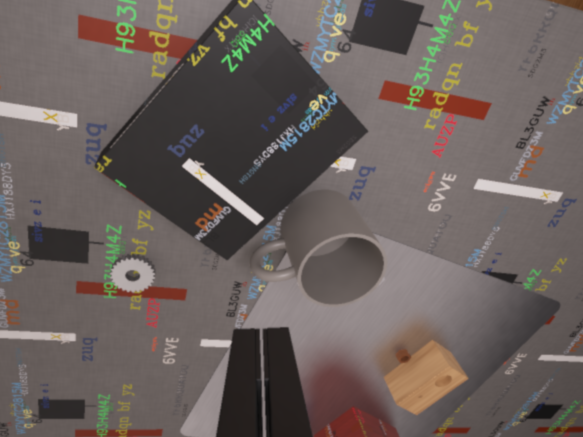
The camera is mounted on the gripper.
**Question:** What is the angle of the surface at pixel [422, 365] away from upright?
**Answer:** 0 deg.

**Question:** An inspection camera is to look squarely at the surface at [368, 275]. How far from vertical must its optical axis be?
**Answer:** 90 deg.

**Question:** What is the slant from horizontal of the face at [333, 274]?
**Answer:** 90 deg.

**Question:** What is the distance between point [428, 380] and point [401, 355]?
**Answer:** 4.1 centimetres.

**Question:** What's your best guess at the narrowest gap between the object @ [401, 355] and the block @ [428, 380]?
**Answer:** 0.6 centimetres.

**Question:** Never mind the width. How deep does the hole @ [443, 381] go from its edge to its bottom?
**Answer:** 0.9 centimetres.

